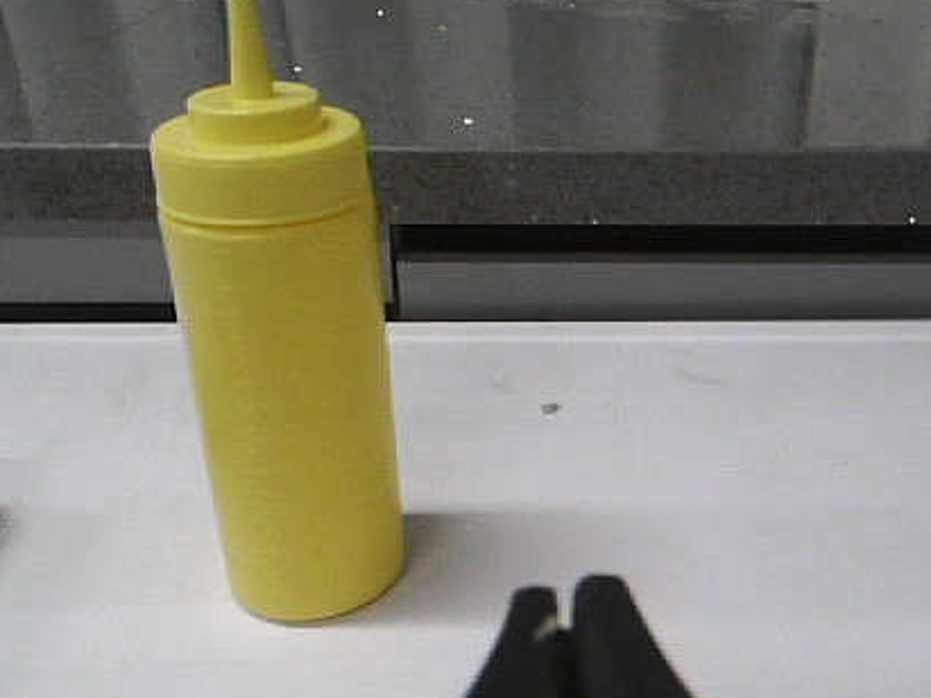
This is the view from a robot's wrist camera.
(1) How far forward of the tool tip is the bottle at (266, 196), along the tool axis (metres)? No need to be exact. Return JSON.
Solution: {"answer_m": 0.21}
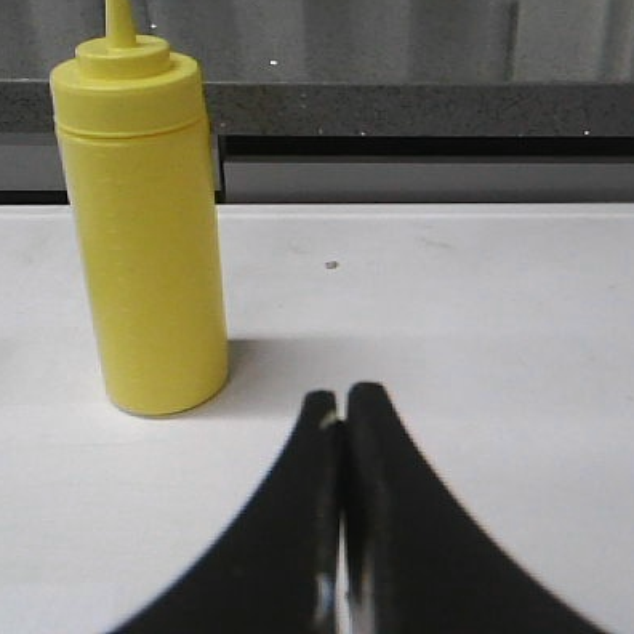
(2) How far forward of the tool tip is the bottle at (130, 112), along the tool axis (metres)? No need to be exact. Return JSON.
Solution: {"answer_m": 0.21}
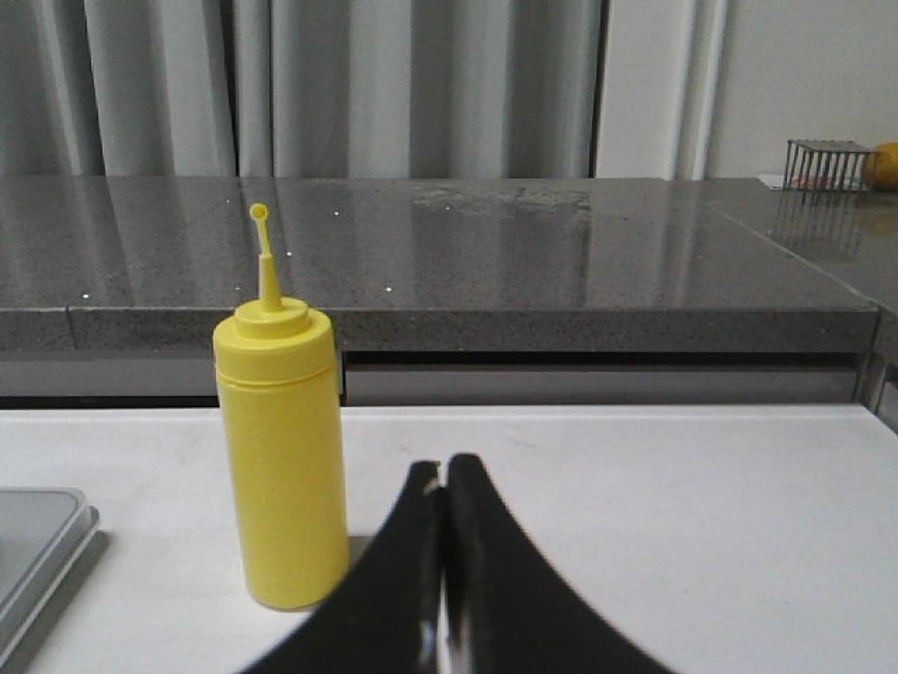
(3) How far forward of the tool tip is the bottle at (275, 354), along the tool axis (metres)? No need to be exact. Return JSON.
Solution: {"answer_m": 0.21}
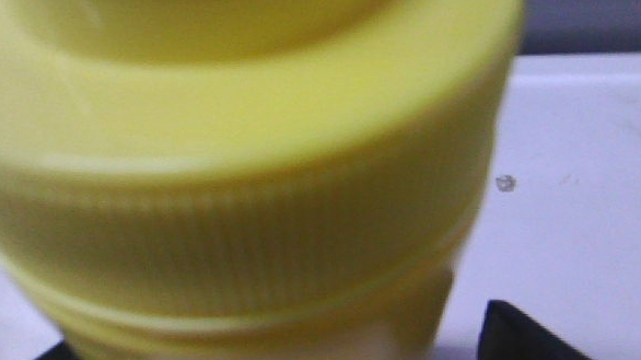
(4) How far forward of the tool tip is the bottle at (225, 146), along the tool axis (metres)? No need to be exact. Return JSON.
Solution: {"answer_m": 0.02}
